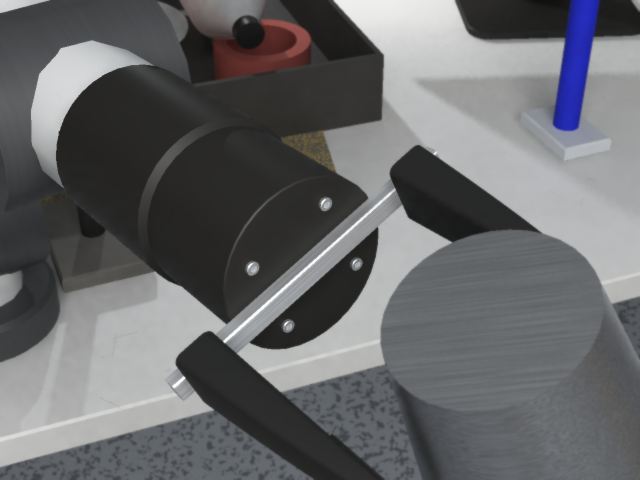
nearer the camera? pixel (575, 171) or pixel (512, 353)
Pixel (512, 353)
When you look at this picture and think about how far things are from the camera, which would you say is nearer, pixel (499, 300) or pixel (325, 259)?
Pixel (499, 300)
From where the camera stands, is pixel (130, 246) or pixel (323, 0) closer?
Pixel (130, 246)
Pixel (255, 113) is how far from the camera?
105.6 centimeters
